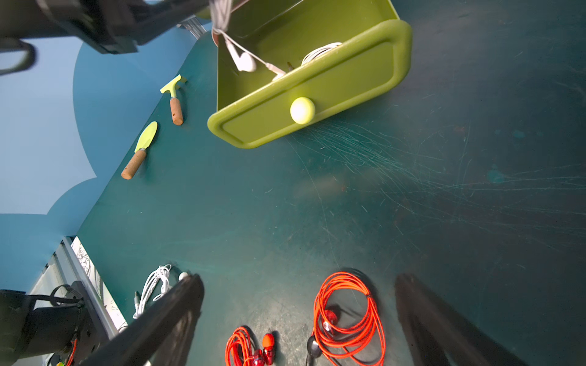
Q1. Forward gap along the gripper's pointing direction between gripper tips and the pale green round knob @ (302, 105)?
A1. About 13.7 centimeters.

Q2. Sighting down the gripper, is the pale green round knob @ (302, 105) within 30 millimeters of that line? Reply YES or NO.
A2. NO.

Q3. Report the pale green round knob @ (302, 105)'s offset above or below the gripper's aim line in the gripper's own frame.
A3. 5.5 centimeters up.

